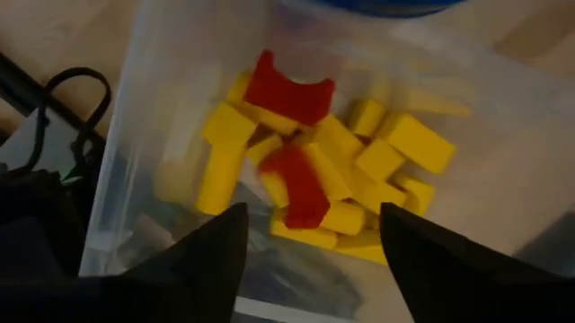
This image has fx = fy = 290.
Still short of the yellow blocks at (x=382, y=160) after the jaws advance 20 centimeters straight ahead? No.
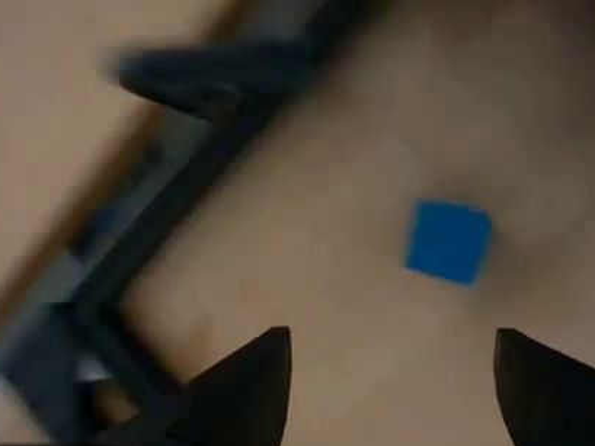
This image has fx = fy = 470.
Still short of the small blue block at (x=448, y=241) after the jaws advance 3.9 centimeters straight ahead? Yes.
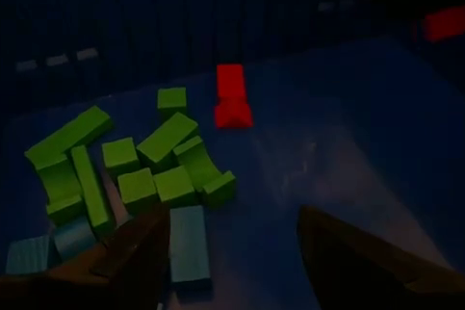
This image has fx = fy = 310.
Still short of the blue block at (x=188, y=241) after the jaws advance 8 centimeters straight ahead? Yes.
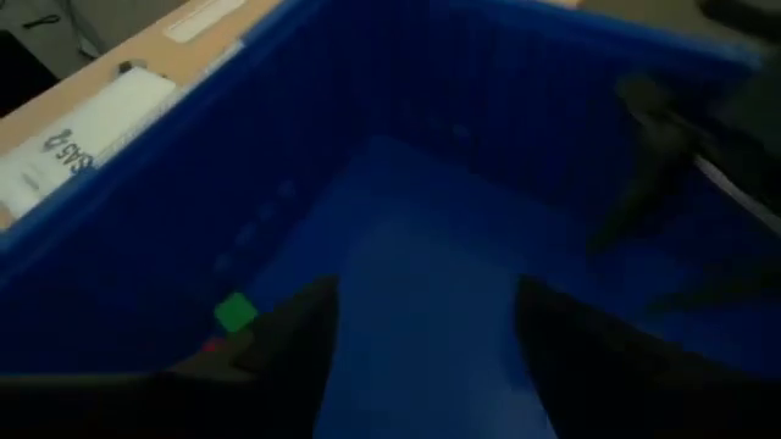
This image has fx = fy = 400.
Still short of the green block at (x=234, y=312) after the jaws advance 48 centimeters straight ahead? No.
